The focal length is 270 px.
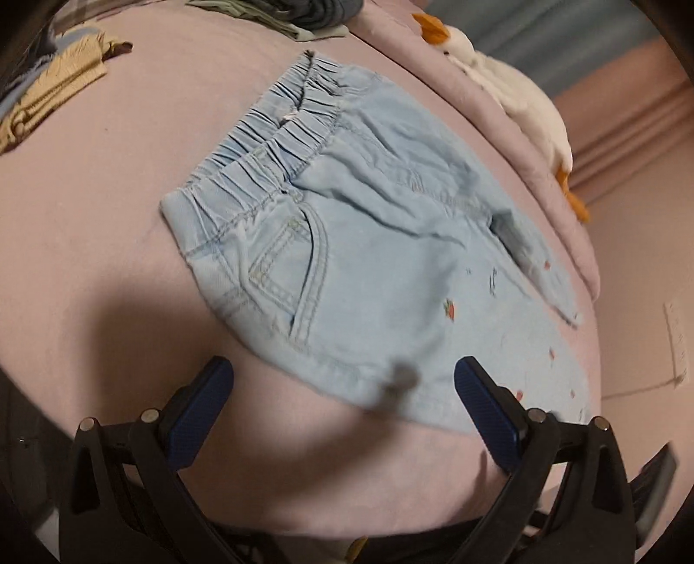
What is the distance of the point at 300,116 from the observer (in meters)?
0.17

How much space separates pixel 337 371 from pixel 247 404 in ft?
0.16

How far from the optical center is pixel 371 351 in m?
0.14

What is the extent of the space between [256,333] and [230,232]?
0.184 feet

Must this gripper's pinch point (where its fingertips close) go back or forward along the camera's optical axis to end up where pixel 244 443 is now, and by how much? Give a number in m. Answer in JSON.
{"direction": "back", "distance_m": 0.032}

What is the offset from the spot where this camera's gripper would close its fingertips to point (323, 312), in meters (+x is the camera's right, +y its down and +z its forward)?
(-0.013, -0.020, 0.011)

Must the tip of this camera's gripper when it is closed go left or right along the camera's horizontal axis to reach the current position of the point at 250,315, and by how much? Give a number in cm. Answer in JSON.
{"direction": "left", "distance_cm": 4.7}

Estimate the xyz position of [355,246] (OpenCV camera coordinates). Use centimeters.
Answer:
(0.5, -2.4, 16.7)

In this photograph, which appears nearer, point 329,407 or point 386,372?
point 329,407

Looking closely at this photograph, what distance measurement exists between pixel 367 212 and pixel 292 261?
67mm

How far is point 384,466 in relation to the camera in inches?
4.95

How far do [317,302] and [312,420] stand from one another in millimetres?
61

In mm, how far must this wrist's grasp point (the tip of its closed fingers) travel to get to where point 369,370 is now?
20

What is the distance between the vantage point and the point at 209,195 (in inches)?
5.18

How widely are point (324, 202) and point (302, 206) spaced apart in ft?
0.05

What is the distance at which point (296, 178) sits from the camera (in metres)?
0.16

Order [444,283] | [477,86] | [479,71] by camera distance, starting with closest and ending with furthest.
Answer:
[444,283] → [477,86] → [479,71]

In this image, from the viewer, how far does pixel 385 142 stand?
221 millimetres

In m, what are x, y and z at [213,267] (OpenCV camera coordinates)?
(-0.068, -0.008, 0.123)

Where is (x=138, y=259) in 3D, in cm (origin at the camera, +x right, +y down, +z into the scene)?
(-10.6, -1.2, 10.5)

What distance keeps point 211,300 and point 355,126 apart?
0.18 meters

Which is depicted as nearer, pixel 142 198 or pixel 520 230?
pixel 142 198

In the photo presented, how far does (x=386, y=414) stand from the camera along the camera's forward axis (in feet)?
0.45

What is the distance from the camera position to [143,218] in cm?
11.1

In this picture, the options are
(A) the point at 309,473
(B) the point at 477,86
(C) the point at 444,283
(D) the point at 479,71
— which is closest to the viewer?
(A) the point at 309,473

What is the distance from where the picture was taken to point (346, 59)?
31.2 centimetres

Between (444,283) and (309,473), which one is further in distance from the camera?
(444,283)
